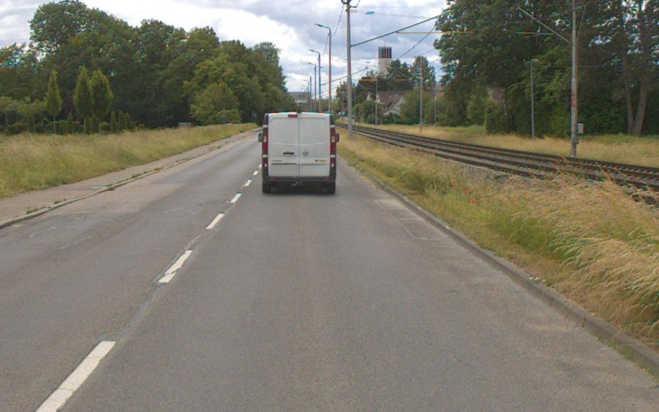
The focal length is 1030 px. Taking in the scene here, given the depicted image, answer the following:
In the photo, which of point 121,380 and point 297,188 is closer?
point 121,380

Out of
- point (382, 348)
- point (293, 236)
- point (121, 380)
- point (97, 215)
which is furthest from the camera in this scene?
point (97, 215)

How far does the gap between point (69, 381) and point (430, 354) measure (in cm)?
258

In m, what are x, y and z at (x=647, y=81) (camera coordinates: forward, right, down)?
(73.23, 22.57, -8.47)

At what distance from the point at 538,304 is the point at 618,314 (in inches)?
50.8

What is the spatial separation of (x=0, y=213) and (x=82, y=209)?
1996 mm

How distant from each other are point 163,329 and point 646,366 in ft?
12.0

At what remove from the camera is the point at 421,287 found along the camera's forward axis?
10.7 meters

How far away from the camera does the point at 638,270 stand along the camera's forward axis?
7326 millimetres

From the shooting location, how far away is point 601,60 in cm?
7703

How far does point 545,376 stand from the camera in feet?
22.1

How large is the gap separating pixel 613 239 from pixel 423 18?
45.8 meters

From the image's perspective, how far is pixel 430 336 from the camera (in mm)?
8205

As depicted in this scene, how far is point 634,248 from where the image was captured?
8402 millimetres

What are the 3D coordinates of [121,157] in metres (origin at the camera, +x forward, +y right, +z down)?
(43.23, -8.73, -1.92)

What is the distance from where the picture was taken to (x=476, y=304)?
9.70 meters

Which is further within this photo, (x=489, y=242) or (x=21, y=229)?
(x=21, y=229)

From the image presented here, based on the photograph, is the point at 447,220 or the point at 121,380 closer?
the point at 121,380

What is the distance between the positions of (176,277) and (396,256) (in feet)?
10.8

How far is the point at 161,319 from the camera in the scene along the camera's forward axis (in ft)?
28.5

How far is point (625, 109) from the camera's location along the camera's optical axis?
77071mm

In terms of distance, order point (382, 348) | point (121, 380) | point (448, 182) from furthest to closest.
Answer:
1. point (448, 182)
2. point (382, 348)
3. point (121, 380)

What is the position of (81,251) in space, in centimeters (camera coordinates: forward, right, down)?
(1407, -337, 58)
